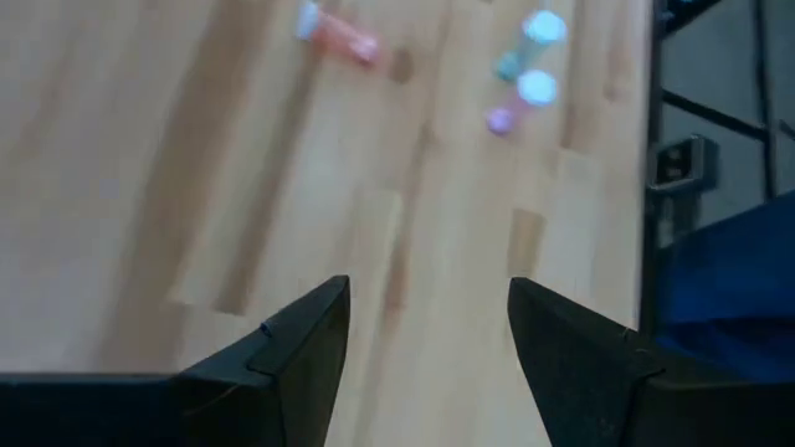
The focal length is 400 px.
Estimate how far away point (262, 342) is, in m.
0.068
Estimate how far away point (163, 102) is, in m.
0.273
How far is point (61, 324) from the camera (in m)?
0.232
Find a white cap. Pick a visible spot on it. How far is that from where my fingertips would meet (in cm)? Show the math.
Where the fingertips would meet: pixel (437, 297), depth ≈ 11.0 cm
White cap: pixel (537, 85), depth ≈ 29.2 cm
Ahead = object depth - fingertip depth = 29.2 - 11.0 = 18.2 cm
Right of the fingertips ≈ 8.9 cm
Down from the fingertips ≈ -12.3 cm
Total distance = sqrt(ahead^2 + right^2 + down^2) = sqrt(18.2^2 + 8.9^2 + (-12.3)^2) = 23.7 cm
